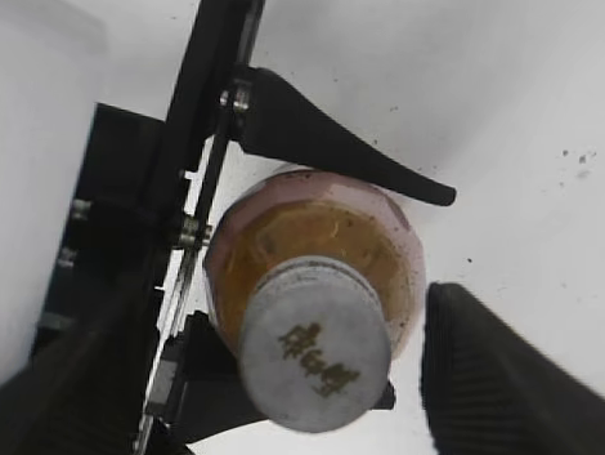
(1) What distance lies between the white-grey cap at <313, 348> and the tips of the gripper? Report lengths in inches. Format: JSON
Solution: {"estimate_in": 0.3}
